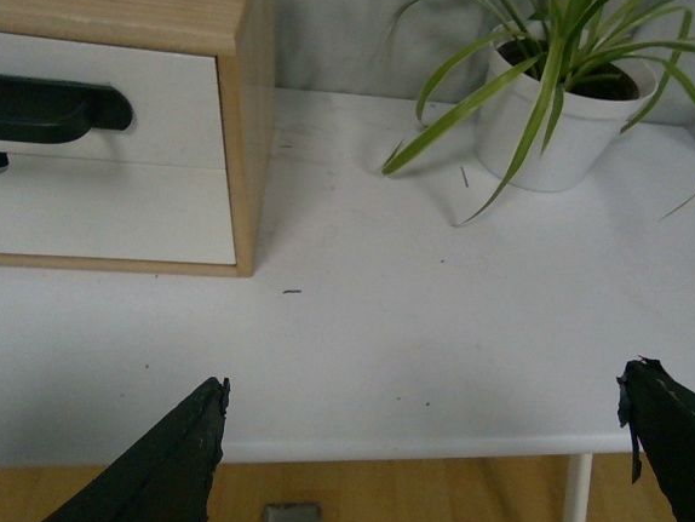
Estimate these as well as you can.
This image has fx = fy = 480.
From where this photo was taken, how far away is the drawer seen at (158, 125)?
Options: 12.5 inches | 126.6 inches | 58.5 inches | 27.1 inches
12.5 inches
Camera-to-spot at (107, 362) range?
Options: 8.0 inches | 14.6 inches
14.6 inches
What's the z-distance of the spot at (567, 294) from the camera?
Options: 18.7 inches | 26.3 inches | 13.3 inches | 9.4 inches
18.7 inches
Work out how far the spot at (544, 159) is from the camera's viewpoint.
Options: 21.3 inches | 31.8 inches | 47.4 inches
21.3 inches
